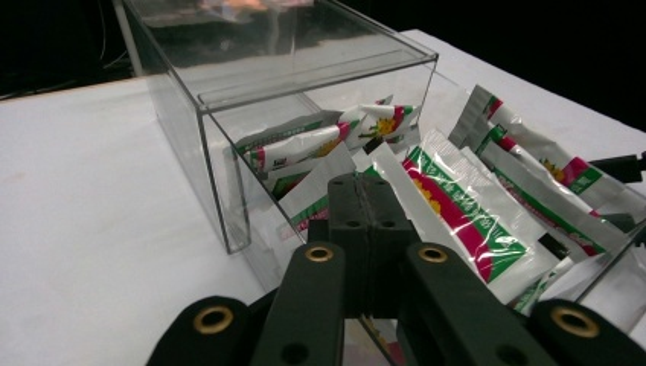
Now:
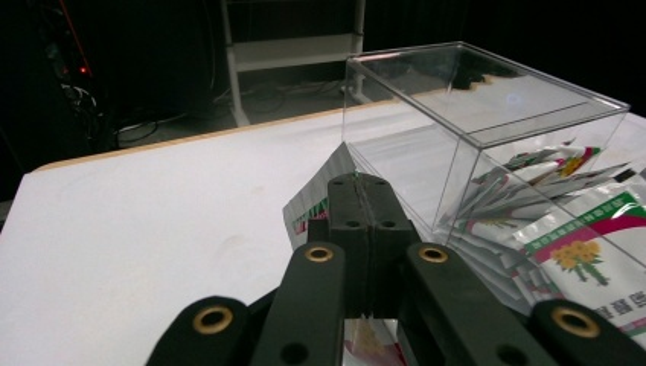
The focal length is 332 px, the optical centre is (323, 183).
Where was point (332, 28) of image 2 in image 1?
out of view
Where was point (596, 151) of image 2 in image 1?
[409, 110]
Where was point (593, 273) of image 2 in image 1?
hidden
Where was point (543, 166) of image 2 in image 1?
[321, 132]
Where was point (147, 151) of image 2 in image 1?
out of view
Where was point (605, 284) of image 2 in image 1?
hidden
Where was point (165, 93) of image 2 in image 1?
[39, 56]
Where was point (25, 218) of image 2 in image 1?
out of view
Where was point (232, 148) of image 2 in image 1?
[4, 122]
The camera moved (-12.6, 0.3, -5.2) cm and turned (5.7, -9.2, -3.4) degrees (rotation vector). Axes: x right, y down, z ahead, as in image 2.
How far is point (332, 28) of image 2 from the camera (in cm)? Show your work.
Match in image 1: out of view, so can't triangulate
Depth ≈ 188.7 cm
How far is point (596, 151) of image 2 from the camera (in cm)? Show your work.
Match in image 1: (409, 110)
Lens distortion: small
Corrected for the turn = (409, 110) rotated by (-5.7, 9.2, 3.4) degrees = (470, 148)
Shift in x = 470 - 596 = -126 px
Pixels from centre = 470 - 323 = 147 px
Depth = (focal length * move right - pixels from centre * move ahead) / shift = (332 * (-12.6) - 147 * (-5.2)) / (-126) = (-4183.2 - (-764.4)) / (-126) = -3418.8 / (-126) = 27.1 cm
